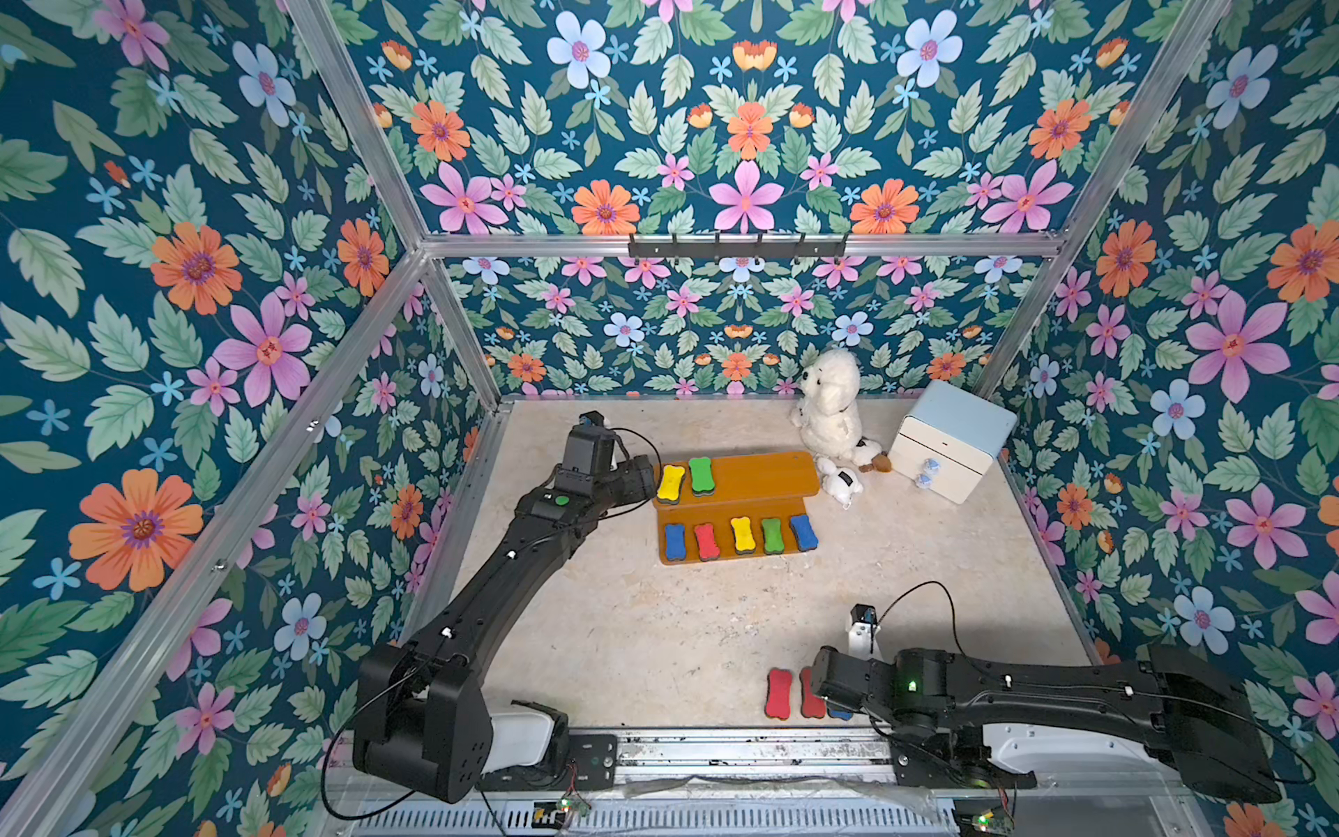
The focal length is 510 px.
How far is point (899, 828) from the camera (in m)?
0.704
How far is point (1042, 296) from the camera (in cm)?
102.4
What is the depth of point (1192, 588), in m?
0.733
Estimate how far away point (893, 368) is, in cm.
121.5
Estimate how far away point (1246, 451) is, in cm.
65.8
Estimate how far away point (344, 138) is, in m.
0.785
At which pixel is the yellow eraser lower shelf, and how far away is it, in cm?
(745, 540), 95.8 cm
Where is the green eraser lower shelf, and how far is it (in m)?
(773, 544), 0.947 m
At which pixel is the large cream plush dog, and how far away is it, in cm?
(828, 411), 99.0 cm
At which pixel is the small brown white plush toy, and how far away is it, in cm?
(867, 455), 109.1 cm
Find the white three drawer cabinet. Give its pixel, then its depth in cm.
(964, 433), 96.7 cm
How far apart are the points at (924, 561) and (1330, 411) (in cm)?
55.2
